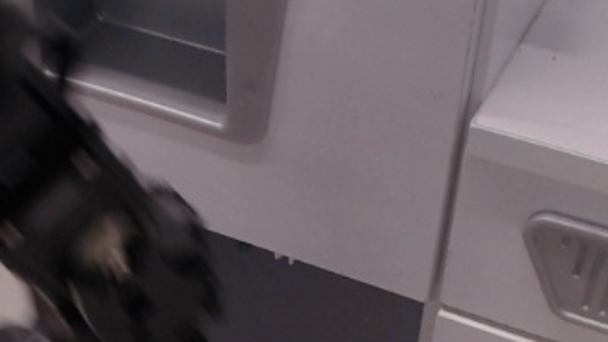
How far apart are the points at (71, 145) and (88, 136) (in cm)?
0.7
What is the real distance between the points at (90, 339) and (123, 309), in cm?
2.1
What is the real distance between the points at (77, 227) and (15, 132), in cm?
3.2
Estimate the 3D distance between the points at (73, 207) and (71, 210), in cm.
0.1
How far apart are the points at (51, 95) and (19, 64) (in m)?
0.027
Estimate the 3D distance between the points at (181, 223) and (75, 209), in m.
0.064
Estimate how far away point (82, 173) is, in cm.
24.8
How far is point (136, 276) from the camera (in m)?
0.280
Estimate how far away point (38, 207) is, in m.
0.246
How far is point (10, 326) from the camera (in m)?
0.391
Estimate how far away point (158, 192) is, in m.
0.320
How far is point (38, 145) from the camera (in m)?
0.241
